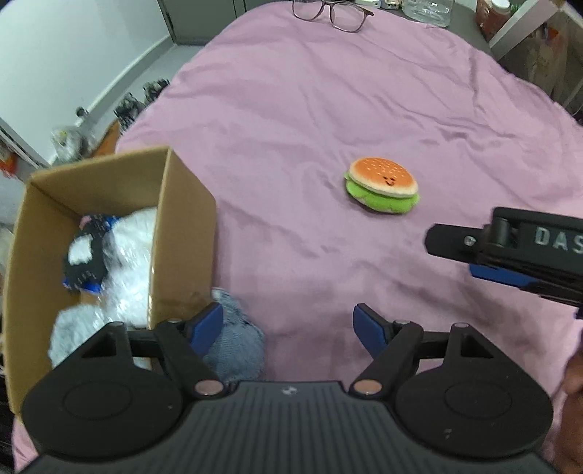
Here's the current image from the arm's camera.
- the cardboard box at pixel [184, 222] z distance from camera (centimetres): 15.5
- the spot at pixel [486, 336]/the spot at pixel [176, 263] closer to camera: spot at pixel [176, 263]
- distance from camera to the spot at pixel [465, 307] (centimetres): 18.2
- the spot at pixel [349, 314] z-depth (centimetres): 19.4
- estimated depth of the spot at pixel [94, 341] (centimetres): 7.2
